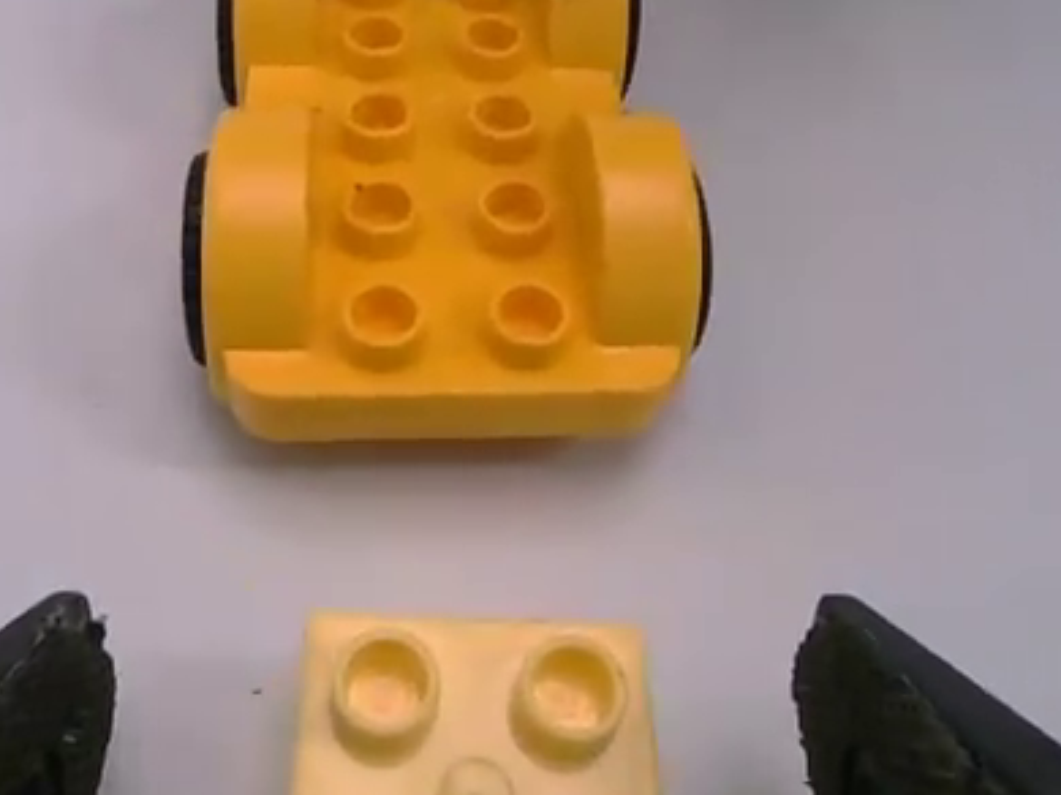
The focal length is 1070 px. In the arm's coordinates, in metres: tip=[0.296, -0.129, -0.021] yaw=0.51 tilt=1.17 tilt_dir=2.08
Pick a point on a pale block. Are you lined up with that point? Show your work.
Pale block: pixel (480, 766)
Going straight down, the gripper lands at: (447, 666)
Gap right in the image ≈ 0.002 m
Gap up in the image ≈ -0.008 m
Image right, in the arm's axes = (cos(yaw), sin(yaw)) = (cos(0.51), sin(0.51)) = (0.873, 0.488)
Image up, in the arm's axes = (-sin(yaw), cos(yaw)) = (-0.488, 0.873)
Move = gap right × image right + gap up × image up = 0.002 × (0.873, 0.488) + (-0.008) × (-0.488, 0.873) = (0.006, -0.006) m
Goal = tip + move = (0.296, -0.129) + (0.006, -0.006) = (0.302, -0.135) m
Length of the move = √(0.006² + (-0.006)²) = 0.008 m
Lined up (within 0.02 m)? 0.008 < 0.02, so yes
